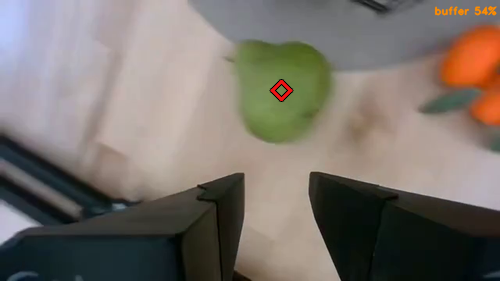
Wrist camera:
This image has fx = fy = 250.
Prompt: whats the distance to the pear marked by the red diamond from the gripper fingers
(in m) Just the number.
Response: 0.099

